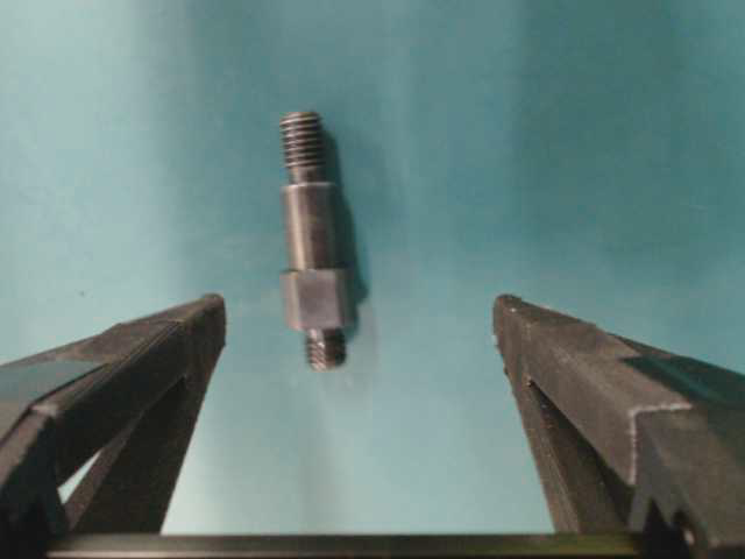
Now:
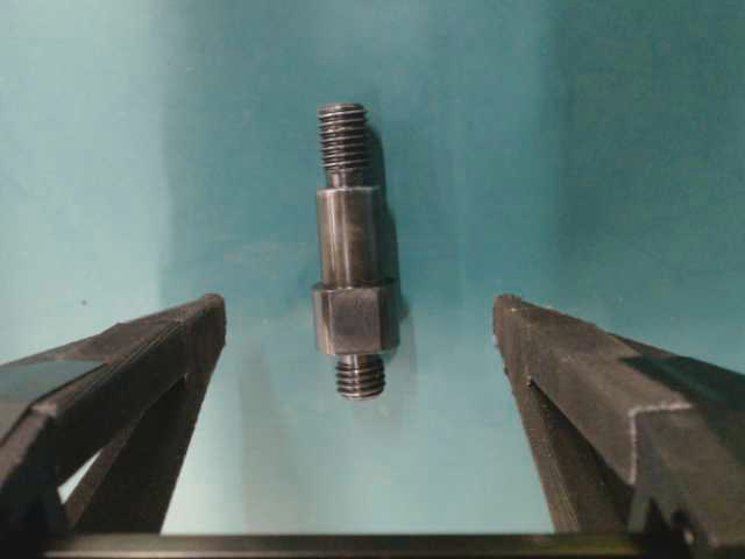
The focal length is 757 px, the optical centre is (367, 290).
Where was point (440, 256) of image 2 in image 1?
[393, 243]
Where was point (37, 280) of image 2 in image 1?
[43, 271]
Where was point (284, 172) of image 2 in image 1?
[254, 173]
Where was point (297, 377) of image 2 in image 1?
[271, 353]
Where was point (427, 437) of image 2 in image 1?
[389, 404]
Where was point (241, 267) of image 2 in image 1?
[219, 256]
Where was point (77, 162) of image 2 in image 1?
[76, 168]
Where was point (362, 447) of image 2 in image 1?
[331, 415]
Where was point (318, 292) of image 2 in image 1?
[285, 276]
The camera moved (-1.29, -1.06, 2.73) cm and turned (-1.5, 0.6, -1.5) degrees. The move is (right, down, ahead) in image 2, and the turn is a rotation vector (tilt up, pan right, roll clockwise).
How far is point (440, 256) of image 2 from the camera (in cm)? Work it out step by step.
In image 1: (393, 243)
Lens distortion: small
Without the rotation = (393, 243) rotated by (1.5, -0.6, 1.5) degrees = (387, 224)
Parallax in x = 387 − 440 = -53 px
Pixels from centre = 387 − 367 = 20 px
Depth = (focal length × move right − pixels from centre × move ahead) ÷ parallax = (757 × (-1.29) − 20 × 2.73) ÷ (-53) = (-976.53 − 54.6) ÷ (-53) = -1031.13 ÷ (-53) = 19.5 cm
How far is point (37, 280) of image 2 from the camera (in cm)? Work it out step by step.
In image 1: (43, 271)
Lens distortion: small
Without the rotation = (43, 271) rotated by (1.5, -0.6, 1.5) degrees = (34, 242)
Parallax in y = 242 − 280 = -38 px
Pixels from centre = 242 − 290 = -48 px
Depth = (focal length × move down − pixels from centre × move ahead) ÷ parallax = (757 × (-1.06) − (-48) × 2.73) ÷ (-38) = (-802.42 − (-131.04)) ÷ (-38) = -671.38 ÷ (-38) = 17.7 cm
